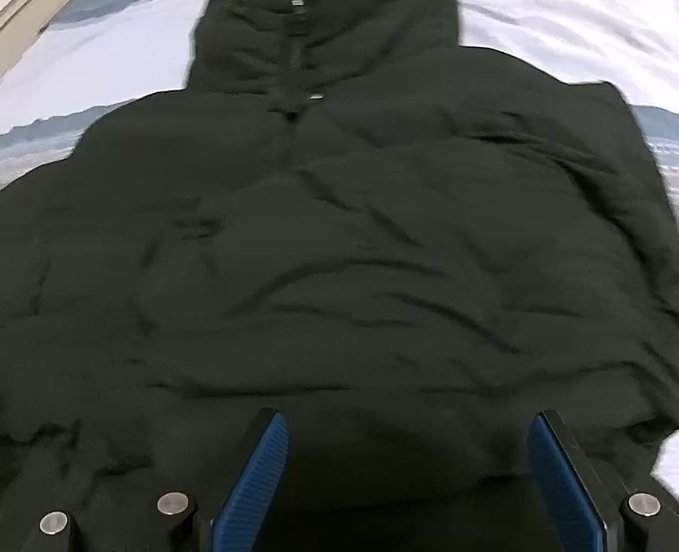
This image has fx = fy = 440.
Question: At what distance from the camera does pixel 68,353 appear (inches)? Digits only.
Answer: 9.5

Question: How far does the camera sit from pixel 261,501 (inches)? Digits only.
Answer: 3.5

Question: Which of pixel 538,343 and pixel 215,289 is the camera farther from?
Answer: pixel 215,289

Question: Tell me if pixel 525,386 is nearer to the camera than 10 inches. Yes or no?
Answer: Yes

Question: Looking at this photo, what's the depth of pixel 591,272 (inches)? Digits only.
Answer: 6.5

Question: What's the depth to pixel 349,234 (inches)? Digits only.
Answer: 7.7

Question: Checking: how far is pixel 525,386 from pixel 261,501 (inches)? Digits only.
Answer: 4.0

